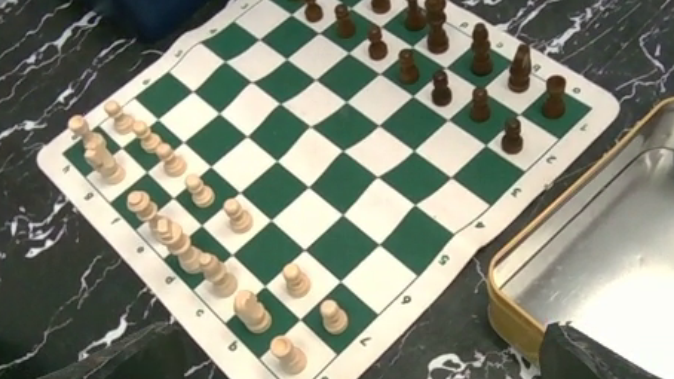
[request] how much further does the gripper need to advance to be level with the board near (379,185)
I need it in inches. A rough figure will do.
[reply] 10 inches.
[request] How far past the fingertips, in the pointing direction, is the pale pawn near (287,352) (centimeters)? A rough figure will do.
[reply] 12 centimeters.
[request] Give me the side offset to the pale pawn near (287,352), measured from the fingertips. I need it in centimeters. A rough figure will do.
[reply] Left 5 centimeters.
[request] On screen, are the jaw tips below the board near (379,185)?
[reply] Yes.
